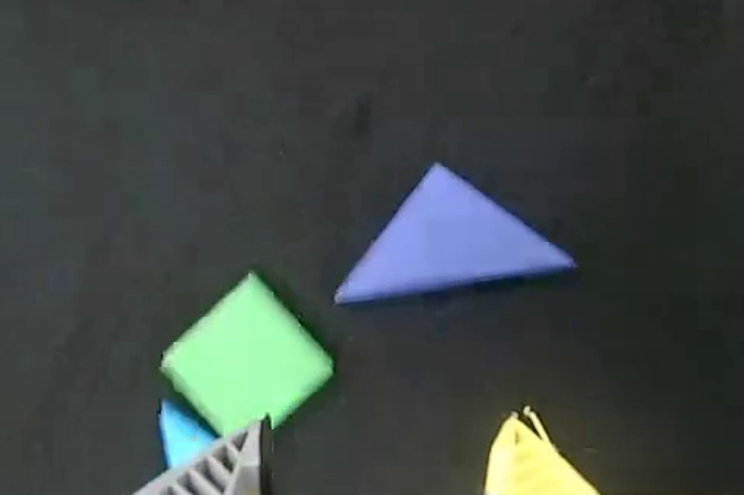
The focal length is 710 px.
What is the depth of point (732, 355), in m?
0.189
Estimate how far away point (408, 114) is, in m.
0.203
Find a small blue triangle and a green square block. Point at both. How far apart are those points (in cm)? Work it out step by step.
Small blue triangle: pixel (186, 430), depth ≈ 20.1 cm
Green square block: pixel (247, 359), depth ≈ 19.8 cm
Difference in the image plane ≈ 2.7 cm
Depth difference = 20.1 − 19.8 = 0.3 cm
Distance = √(difference in the image plane² + depth difference²) = √(2.7² + 0.3²) = 2.7 cm
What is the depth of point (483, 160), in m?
0.200
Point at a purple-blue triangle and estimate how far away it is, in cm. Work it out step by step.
Pixel: (449, 241)
Edges: (436, 163), (456, 286)
Span in the image = √((456 − 436)² + (286 − 163)²) = 125 px
Actual span ≈ 3.6 cm
Depth = focal length × actual span / span in the image = 710 × 3.6 / 125 = 20.4 cm
